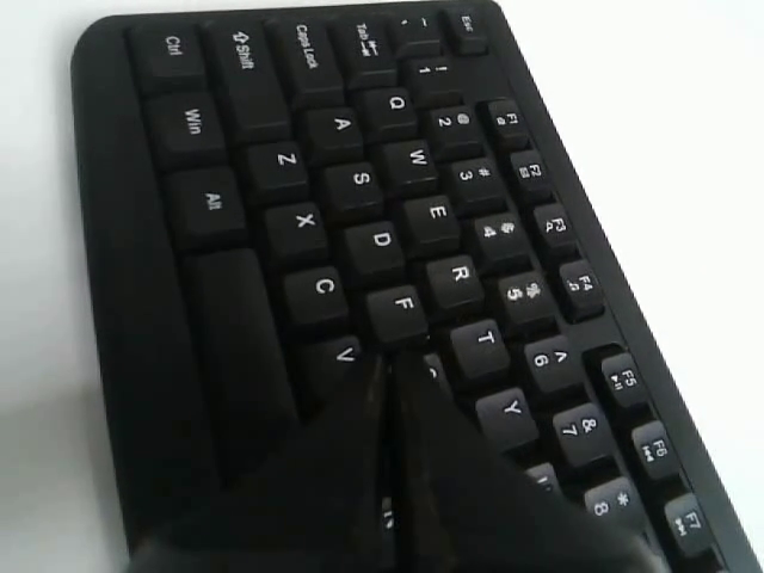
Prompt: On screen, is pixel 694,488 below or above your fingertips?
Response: below

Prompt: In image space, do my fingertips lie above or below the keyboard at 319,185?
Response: below

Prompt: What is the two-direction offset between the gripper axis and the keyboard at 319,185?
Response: left: 1.8cm, up: 3.7cm

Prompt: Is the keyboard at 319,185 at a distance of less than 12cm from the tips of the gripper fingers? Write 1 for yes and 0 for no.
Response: 1

